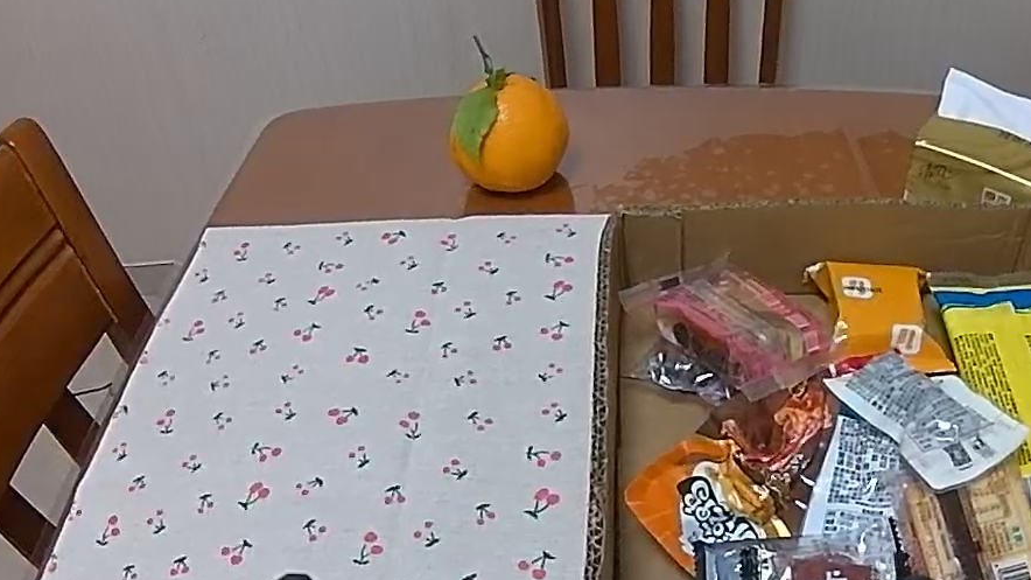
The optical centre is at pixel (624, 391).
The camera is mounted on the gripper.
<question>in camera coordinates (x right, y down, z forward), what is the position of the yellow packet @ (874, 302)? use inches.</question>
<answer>5.4, -1.5, 17.1</answer>
